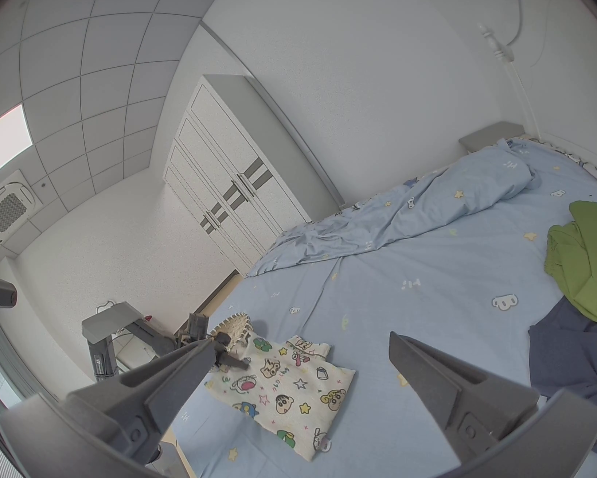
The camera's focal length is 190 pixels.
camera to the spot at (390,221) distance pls 0.68 metres
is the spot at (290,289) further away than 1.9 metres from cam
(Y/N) N
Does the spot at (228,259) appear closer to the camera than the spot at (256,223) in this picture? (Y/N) N
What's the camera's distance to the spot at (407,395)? 0.23 metres
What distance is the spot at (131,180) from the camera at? 2.88 metres
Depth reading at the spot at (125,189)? 2.78 metres
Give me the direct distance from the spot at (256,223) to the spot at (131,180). 3.22 metres
